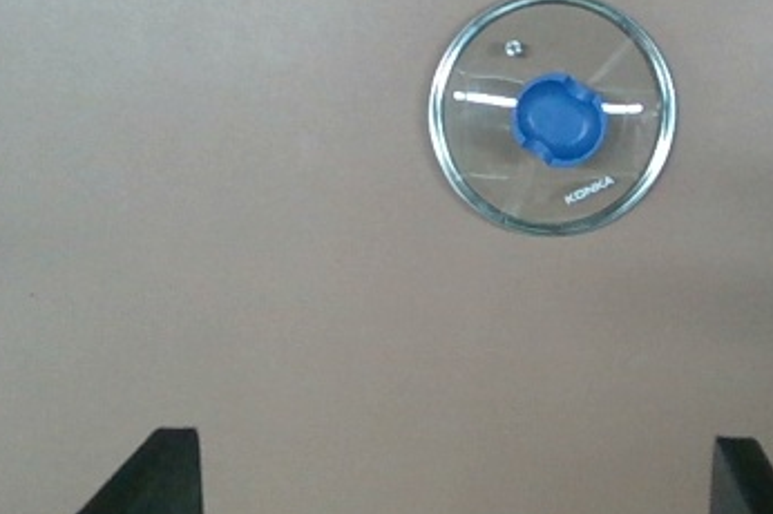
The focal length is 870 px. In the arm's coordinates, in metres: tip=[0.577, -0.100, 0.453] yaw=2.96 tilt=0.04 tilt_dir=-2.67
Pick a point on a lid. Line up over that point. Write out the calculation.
Lid: at (552, 110)
Going straight down, the gripper lands at: (478, 207)
Offset right in the picture: about 0.049 m
Offset up in the picture: about 0.068 m
Picture right, in the arm's axes = (cos(yaw), sin(yaw)) = (cos(2.96), sin(2.96)) = (-0.984, 0.181)
Picture up, in the arm's axes = (-sin(yaw), cos(yaw)) = (-0.181, -0.984)
Move = offset right * picture right + offset up * picture up = 0.049 * (-0.984, 0.181) + 0.068 * (-0.181, -0.984) = (-0.061, -0.058) m
Goal = tip + move = (0.577, -0.100) + (-0.061, -0.058) = (0.516, -0.158) m
Length of the move = sqrt((-0.061)^2 + (-0.058)^2) = 0.084 m
Lined up to begin with (within 0.02 m)? 0.084 >= 0.02, so no
